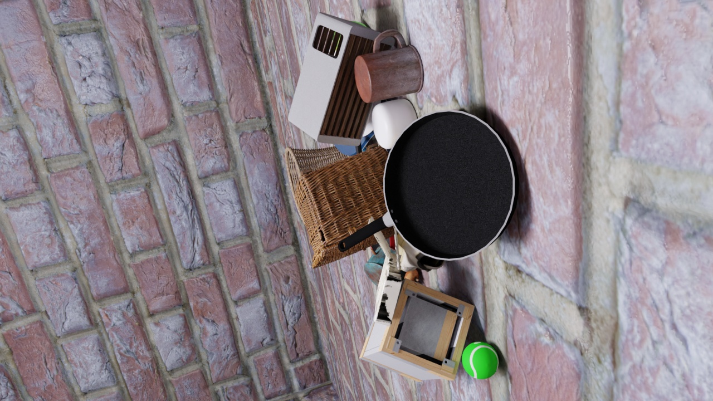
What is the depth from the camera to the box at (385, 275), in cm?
94.9
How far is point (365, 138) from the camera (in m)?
1.225
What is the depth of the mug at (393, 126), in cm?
104.3
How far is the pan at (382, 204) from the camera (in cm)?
128.3
